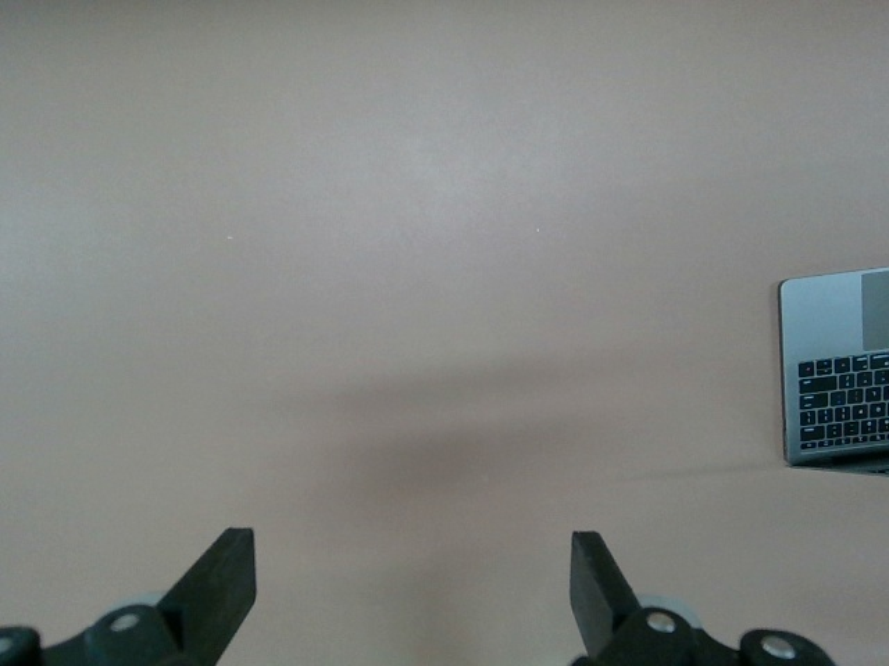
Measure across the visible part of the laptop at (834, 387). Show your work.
Physical span ≈ 21.7 cm
Endpoints: (834, 274), (834, 468)
Apparent span = 468 − 274 = 194 px
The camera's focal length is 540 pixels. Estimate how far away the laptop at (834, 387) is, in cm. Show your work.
Depth = focal length × physical span / apparent span = 540 × 21.7 / 194 = 60.4 cm
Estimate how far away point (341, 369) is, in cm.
59.1
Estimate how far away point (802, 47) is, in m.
0.533
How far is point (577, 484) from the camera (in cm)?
60.7
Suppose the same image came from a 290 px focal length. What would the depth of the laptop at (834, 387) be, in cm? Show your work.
Depth = focal length × physical span / apparent span = 290 × 21.7 / 194 = 32.4 cm
